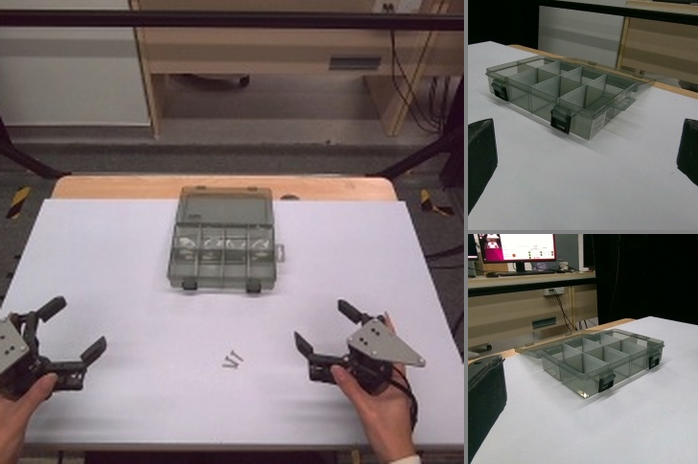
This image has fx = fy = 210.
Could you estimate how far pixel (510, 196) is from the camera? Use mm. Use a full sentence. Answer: The camera's distance to pixel (510, 196) comes out to 173 millimetres.
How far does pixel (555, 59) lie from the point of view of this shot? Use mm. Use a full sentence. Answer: The camera sees pixel (555, 59) at a depth of 393 millimetres.
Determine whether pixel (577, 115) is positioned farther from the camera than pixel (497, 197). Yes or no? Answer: Yes
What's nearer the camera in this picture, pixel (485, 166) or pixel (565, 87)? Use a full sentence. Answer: Of pixel (485, 166) and pixel (565, 87), the one in front from the camera's view is pixel (485, 166).
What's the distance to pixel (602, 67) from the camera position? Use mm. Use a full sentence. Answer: From the viewpoint of this photo, pixel (602, 67) is 498 millimetres away.
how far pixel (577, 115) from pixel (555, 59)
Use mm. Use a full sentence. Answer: The distance of pixel (577, 115) from pixel (555, 59) is about 196 millimetres.
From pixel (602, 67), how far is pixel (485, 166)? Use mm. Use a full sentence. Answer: The distance separating pixel (602, 67) and pixel (485, 166) is roughly 447 millimetres.
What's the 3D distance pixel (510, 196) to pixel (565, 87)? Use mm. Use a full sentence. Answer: Measured point to point, pixel (510, 196) and pixel (565, 87) are 186 millimetres apart.
